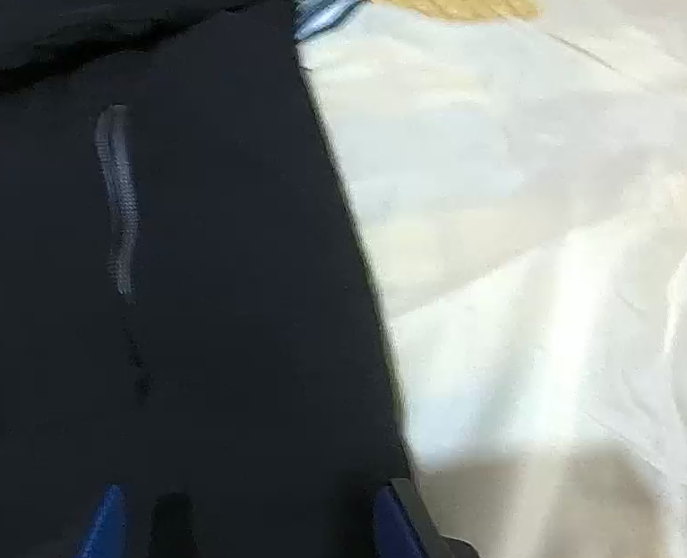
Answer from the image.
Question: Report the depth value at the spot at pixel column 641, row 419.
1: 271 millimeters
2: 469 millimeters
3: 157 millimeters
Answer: 3

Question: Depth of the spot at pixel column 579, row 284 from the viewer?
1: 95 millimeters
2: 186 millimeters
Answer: 2

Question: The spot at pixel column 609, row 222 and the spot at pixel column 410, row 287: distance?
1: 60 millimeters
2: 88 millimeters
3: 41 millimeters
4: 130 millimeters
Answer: 2

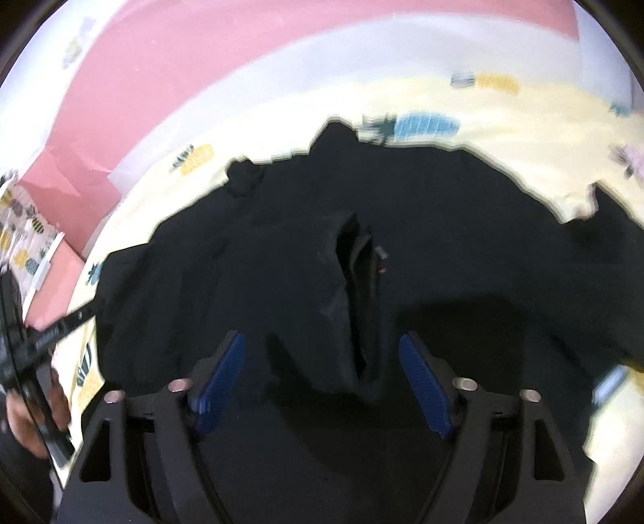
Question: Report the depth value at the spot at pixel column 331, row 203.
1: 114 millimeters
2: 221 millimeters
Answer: 2

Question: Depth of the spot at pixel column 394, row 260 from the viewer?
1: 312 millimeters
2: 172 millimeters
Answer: 2

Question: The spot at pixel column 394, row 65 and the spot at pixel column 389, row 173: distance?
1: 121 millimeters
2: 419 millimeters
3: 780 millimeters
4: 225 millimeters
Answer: 2

